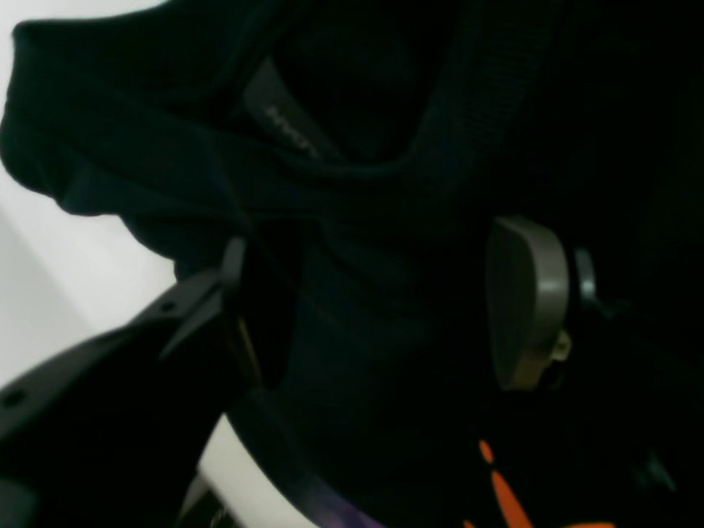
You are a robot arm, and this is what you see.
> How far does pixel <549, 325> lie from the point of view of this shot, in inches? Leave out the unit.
2.9
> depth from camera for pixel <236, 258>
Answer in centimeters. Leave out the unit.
8.6
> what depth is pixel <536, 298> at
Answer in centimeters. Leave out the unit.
7.3
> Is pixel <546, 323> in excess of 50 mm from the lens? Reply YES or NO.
YES
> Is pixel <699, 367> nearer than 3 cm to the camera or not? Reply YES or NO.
NO
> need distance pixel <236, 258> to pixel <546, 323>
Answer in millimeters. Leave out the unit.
64
